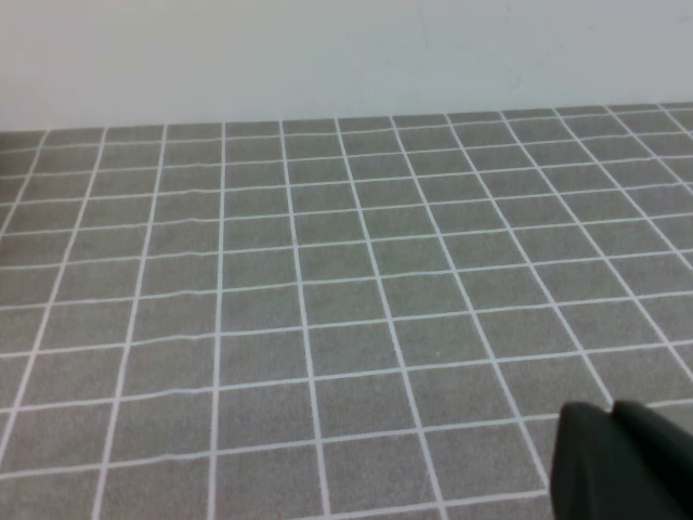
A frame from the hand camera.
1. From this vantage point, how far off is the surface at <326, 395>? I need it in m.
0.293 metres
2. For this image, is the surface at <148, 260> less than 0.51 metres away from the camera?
Yes
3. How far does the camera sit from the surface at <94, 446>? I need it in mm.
272 millimetres
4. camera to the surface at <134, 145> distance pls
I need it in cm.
45.5 centimetres
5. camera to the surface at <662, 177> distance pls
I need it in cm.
43.3 centimetres
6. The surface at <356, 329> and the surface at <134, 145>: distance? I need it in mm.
231 millimetres
